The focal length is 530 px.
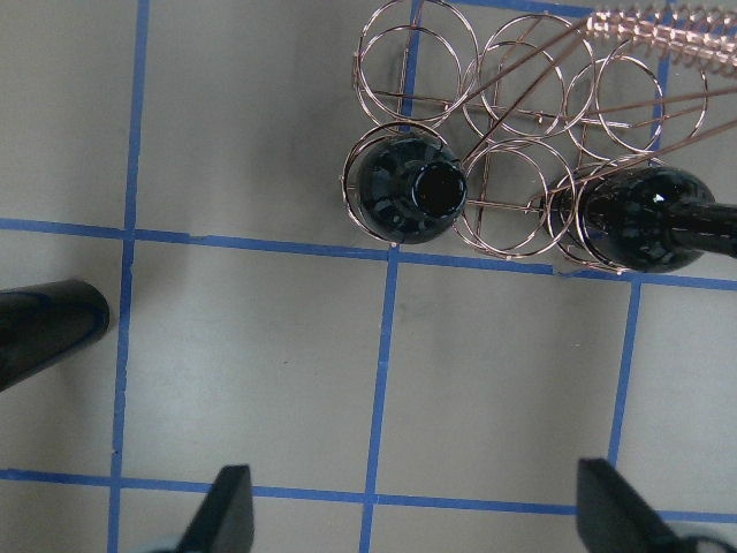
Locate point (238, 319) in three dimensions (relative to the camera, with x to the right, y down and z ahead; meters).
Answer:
(-0.128, 0.044, 0.500)

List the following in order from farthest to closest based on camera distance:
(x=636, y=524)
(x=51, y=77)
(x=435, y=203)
(x=51, y=77) → (x=435, y=203) → (x=636, y=524)

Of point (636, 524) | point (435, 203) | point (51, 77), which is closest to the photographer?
point (636, 524)

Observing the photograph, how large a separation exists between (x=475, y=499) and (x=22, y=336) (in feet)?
1.38

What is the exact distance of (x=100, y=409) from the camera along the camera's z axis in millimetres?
502

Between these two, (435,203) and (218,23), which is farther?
(218,23)

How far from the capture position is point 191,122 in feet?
1.58

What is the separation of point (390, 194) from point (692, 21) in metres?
0.17

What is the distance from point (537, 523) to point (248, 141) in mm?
467

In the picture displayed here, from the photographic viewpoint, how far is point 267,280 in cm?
49.8

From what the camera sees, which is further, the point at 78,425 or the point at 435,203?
the point at 78,425

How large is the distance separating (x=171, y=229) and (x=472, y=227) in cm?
28.0

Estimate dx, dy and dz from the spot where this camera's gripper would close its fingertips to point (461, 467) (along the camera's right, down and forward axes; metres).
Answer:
(0.074, 0.131, 0.364)

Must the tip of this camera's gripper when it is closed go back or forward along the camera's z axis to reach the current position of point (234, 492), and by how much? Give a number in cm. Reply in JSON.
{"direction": "back", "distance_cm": 3.2}

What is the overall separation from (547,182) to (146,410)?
1.431ft

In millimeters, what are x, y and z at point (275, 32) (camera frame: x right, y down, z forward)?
(-90, -216, 478)

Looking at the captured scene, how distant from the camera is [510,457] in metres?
0.53

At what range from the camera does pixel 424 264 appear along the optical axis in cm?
50.4

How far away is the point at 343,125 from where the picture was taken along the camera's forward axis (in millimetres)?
489

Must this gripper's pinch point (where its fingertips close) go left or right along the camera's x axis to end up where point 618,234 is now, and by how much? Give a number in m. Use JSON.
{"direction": "right", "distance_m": 0.153}

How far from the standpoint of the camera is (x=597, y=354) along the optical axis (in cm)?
52.1

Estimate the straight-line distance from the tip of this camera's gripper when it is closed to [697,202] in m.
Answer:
0.27

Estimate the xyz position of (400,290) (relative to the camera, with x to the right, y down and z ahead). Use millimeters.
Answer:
(23, 17, 506)

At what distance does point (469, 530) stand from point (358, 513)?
112 mm

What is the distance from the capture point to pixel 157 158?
48.3 cm

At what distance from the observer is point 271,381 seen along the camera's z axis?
50.7cm
